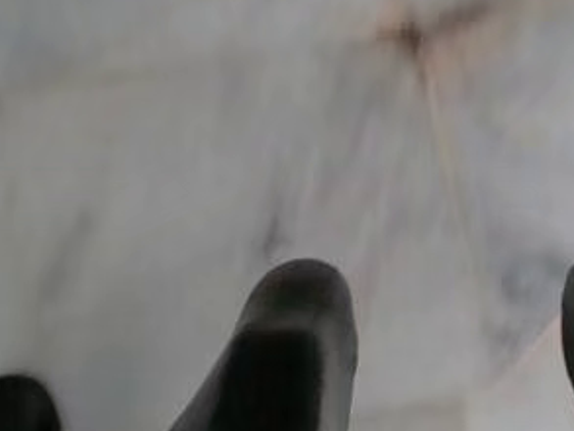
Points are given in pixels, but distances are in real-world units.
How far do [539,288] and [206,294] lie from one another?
0.924 ft

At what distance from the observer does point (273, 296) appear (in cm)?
8.3

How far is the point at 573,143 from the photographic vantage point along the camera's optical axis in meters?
0.673

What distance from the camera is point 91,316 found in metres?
0.679

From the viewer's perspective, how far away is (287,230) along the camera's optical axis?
67.8cm

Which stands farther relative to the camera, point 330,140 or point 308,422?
point 330,140

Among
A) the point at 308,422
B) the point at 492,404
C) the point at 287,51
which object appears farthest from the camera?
the point at 287,51

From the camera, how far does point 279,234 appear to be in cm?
67.8

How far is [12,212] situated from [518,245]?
43.4 cm

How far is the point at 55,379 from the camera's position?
0.672m

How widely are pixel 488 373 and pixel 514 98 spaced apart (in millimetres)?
241

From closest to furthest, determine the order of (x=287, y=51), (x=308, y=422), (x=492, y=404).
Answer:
(x=308, y=422)
(x=492, y=404)
(x=287, y=51)

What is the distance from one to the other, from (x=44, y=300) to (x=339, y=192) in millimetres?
264

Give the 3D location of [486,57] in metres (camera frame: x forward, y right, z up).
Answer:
(0.694, 0.178, 0.140)

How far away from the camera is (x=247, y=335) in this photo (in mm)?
74

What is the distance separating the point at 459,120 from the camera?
0.685 m

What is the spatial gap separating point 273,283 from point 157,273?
1.976 feet

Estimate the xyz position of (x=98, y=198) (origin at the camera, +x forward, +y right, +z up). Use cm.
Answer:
(69.7, -15.9, 1.3)

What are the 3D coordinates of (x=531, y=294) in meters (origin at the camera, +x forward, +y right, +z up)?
(0.650, 0.207, -0.068)

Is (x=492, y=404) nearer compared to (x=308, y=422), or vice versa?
(x=308, y=422)

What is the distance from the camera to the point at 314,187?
68.3 centimetres

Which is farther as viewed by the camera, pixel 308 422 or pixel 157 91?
pixel 157 91

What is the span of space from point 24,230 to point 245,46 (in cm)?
24.8
